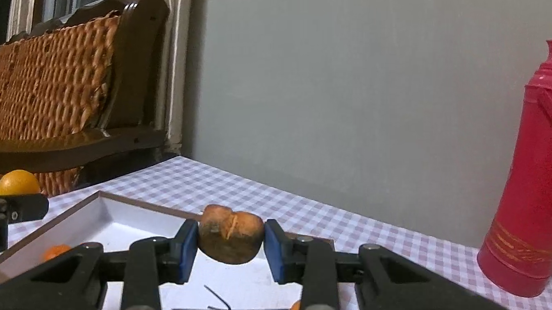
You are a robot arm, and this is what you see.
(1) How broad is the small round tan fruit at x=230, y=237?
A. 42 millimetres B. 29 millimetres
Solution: B
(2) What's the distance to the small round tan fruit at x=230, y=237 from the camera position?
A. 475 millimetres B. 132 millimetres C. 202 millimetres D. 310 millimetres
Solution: B
